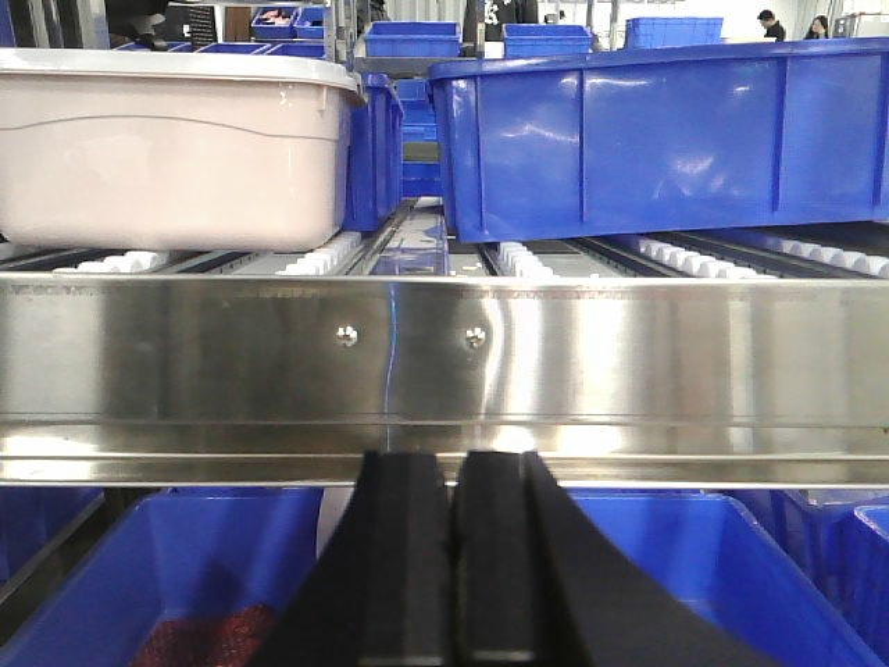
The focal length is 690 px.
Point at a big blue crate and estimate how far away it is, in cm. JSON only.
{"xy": [653, 139], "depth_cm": 65.6}
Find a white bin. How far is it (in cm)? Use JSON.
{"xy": [174, 146], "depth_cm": 52.3}
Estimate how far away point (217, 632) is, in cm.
84.4
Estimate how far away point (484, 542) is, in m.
0.09
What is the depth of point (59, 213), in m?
0.54
